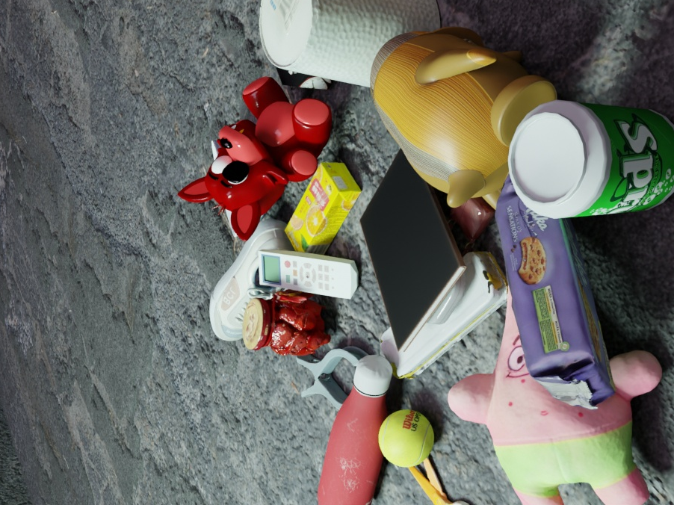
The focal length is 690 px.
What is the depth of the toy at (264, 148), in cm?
89.0
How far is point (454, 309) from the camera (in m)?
0.761
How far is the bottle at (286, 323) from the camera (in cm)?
93.7
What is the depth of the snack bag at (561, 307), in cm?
58.3
